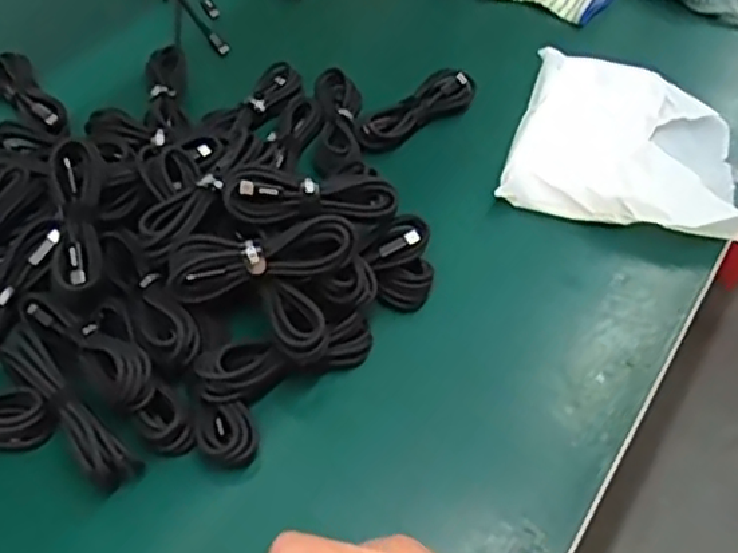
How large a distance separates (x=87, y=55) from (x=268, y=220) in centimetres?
29.5

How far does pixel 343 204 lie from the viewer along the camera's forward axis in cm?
50.1

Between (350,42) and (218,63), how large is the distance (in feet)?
0.39

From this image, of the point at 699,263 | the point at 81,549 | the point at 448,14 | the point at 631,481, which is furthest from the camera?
the point at 631,481

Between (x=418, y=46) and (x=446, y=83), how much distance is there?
81 mm

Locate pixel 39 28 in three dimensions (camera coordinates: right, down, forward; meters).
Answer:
(-0.286, -0.215, 0.696)

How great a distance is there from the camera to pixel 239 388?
45.4 centimetres

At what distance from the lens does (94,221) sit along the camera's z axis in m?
0.50

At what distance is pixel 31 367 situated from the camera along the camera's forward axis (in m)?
0.44

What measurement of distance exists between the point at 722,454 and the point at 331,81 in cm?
113.4

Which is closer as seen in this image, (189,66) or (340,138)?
(340,138)

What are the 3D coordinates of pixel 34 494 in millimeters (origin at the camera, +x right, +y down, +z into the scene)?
(-178, 116, 426)

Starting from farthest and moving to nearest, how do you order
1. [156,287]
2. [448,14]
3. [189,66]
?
[448,14] > [189,66] > [156,287]

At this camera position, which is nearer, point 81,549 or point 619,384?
point 81,549

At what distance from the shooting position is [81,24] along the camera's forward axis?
2.318 ft

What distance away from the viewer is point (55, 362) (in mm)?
452

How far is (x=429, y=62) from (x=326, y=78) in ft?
0.35

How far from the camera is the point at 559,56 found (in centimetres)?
68.5

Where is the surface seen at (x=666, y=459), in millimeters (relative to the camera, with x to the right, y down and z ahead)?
(513, 317, 1420)

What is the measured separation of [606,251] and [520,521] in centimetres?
22.4

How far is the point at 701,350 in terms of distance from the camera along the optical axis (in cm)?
150.2

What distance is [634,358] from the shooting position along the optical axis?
0.52 meters

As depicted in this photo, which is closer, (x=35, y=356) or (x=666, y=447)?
(x=35, y=356)
